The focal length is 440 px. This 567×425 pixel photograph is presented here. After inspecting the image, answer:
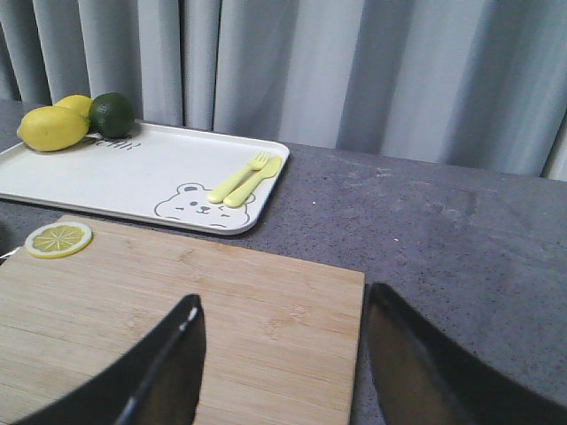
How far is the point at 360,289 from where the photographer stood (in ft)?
1.305

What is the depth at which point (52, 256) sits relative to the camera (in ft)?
1.342

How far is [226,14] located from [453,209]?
0.441 m

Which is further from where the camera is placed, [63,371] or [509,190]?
[509,190]

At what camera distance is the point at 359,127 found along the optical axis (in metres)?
0.739

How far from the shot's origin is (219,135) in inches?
28.10

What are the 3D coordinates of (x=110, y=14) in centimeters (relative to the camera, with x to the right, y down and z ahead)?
(-28.4, -31.3, 73.4)

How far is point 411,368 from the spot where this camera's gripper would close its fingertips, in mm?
42

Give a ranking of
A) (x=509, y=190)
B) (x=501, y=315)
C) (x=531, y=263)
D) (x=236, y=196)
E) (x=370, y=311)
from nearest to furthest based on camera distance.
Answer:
(x=370, y=311) < (x=501, y=315) < (x=531, y=263) < (x=236, y=196) < (x=509, y=190)

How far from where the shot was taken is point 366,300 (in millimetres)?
406

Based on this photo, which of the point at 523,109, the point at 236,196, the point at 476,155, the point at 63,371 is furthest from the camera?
the point at 476,155

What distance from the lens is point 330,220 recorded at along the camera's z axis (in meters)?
0.534

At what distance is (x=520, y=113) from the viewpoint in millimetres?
682

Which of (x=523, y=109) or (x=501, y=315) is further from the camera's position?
(x=523, y=109)

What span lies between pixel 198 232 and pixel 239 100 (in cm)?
33.6

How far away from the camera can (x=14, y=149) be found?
0.617 metres

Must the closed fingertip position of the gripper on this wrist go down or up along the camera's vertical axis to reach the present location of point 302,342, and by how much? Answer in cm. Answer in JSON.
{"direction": "down", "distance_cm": 7.7}

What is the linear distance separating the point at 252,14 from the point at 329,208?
33.8 cm

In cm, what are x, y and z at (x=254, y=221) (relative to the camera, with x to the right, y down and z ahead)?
(-3.0, 2.2, 50.0)

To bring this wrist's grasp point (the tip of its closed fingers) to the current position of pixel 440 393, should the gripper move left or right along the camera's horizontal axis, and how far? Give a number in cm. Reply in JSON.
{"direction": "right", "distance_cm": 2.1}

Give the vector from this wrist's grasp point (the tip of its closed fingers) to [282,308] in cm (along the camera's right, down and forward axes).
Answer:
(-0.2, 5.8, 25.4)

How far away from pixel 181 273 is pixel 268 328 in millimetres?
105

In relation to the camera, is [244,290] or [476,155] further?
[476,155]

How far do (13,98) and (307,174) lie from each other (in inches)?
24.21

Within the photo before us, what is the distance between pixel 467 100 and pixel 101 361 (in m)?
0.612

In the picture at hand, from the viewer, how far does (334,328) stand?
354 mm

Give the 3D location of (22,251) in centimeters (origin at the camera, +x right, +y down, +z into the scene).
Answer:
(-24.3, 4.7, 41.5)
